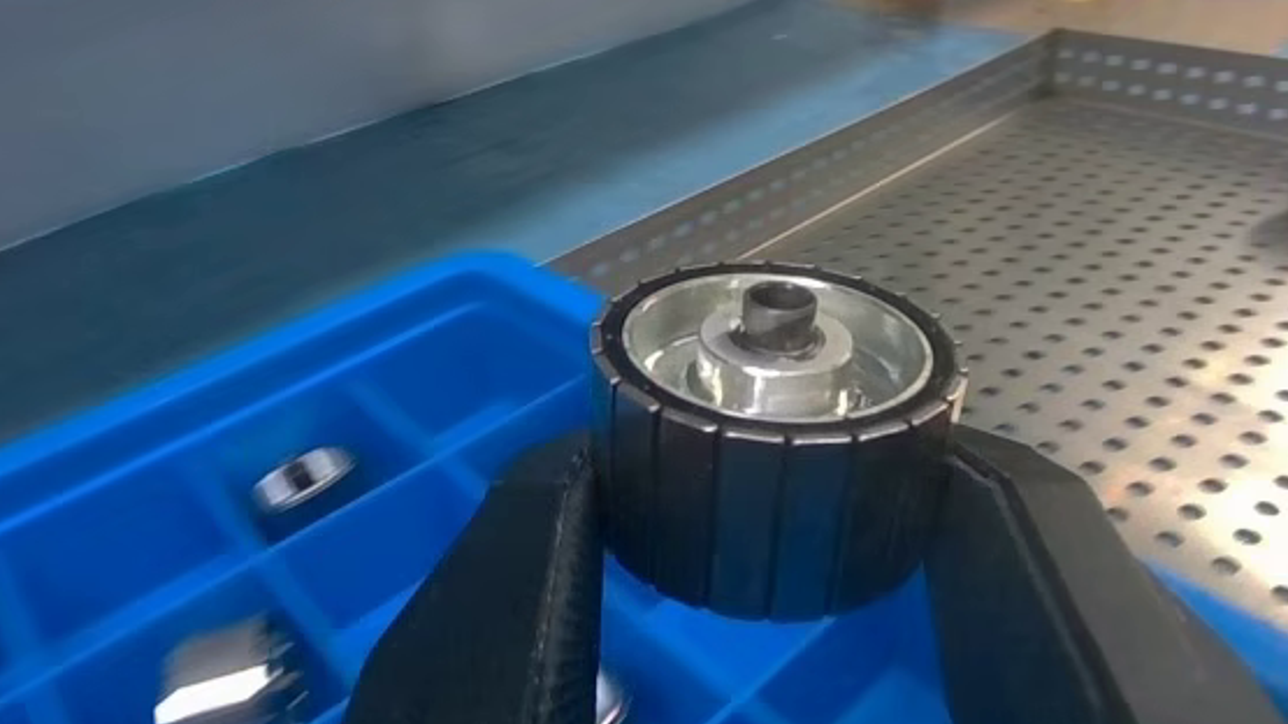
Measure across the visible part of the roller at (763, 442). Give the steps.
True size ≈ 3.1 cm
Opposite edges: (599, 442), (943, 442)
Apparent size = 943 - 599 = 344 px
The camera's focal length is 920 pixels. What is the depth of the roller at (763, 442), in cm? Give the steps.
Distance from the camera = focal length · true size / apparent size = 920 · 3.1 / 344 = 8.3 cm
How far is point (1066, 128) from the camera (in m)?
0.525
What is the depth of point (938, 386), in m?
0.082
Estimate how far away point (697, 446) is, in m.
0.077
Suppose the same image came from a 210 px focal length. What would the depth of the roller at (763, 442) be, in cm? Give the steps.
Distance from the camera = focal length · true size / apparent size = 210 · 3.1 / 344 = 1.9 cm
